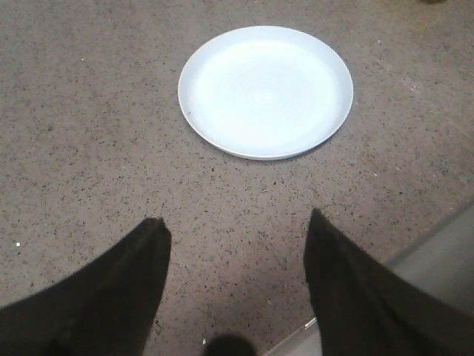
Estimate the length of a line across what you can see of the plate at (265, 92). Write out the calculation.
True size ≈ 18.2 cm
Edges: (178, 93), (352, 93)
Size in the image = 352 - 178 = 174 px
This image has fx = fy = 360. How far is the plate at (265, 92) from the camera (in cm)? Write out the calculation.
Depth = focal length * true size / size in the image = 360 * 18.2 / 174 = 37.7 cm
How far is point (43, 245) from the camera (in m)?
0.319
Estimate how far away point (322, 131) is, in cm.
36.4
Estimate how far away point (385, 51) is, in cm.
43.0
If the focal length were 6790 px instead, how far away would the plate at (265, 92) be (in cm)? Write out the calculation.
Depth = focal length * true size / size in the image = 6790 * 18.2 / 174 = 710.2 cm
